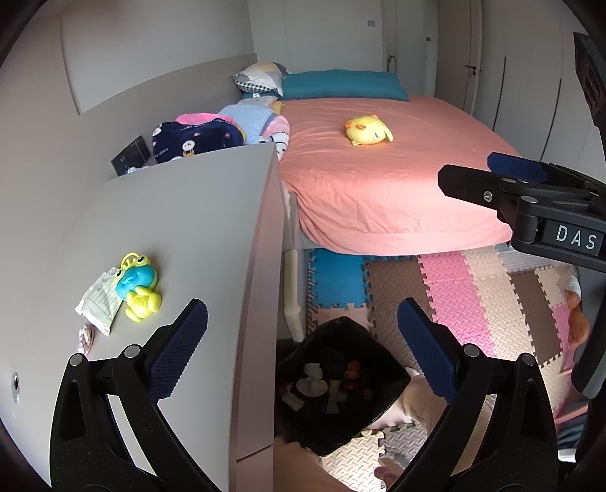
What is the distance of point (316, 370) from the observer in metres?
0.763

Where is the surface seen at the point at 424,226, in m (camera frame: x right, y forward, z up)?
(0.532, 0.939, 0.070)

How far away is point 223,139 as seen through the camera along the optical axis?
1.964ft

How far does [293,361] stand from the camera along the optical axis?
0.705m

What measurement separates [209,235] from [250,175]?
0.135 metres

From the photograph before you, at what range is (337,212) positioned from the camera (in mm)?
904

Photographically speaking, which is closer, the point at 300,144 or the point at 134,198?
the point at 134,198

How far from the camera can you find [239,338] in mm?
185

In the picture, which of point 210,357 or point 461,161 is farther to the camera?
point 461,161

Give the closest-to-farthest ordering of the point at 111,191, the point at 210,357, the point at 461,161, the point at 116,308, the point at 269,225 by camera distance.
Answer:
the point at 210,357, the point at 116,308, the point at 269,225, the point at 111,191, the point at 461,161

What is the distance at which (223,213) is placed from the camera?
0.973 feet

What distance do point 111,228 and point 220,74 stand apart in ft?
4.706

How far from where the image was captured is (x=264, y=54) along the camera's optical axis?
2078 millimetres

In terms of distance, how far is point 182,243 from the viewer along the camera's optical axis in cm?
26.5

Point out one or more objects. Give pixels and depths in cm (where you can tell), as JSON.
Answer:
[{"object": "desk", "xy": [189, 227], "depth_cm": 28.3}, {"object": "crumpled paper", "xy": [99, 301]}, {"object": "frog toy", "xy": [137, 288], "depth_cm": 19.4}]

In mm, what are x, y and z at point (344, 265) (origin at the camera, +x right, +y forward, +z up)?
(195, 1139, -115)

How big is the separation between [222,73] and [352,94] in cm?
104.6

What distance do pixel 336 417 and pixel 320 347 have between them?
0.886 ft
